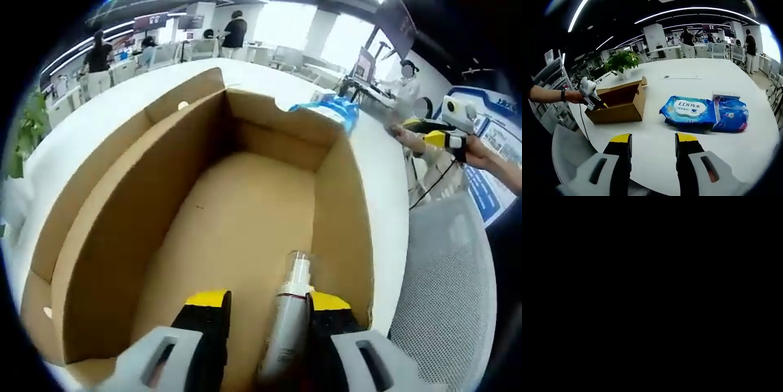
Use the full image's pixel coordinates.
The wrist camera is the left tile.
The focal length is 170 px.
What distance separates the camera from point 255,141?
21.4cm

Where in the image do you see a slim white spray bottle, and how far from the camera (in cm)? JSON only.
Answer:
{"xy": [285, 335], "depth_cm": 9.5}

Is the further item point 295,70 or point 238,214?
point 295,70

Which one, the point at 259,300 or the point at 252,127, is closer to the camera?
the point at 259,300

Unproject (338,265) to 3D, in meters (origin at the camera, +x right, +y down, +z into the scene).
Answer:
(0.049, 0.037, 0.110)

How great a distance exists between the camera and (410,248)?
0.731ft

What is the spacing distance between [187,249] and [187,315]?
88 mm

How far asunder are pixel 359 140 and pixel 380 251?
1.027ft

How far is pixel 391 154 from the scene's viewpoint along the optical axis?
0.406m

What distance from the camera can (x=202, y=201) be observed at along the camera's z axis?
176mm

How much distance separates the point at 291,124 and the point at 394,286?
25.5 centimetres

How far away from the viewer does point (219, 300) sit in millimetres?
87

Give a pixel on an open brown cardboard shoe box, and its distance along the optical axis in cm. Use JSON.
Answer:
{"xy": [123, 204], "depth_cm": 8.0}

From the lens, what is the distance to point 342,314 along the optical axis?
7.3 cm

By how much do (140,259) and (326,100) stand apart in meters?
0.500

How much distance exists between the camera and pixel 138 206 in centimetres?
9.6

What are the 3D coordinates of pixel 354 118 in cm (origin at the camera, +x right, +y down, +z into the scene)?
(22.6, -24.9, 36.3)

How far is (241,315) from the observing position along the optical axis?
0.413ft

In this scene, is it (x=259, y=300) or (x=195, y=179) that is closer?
(x=259, y=300)
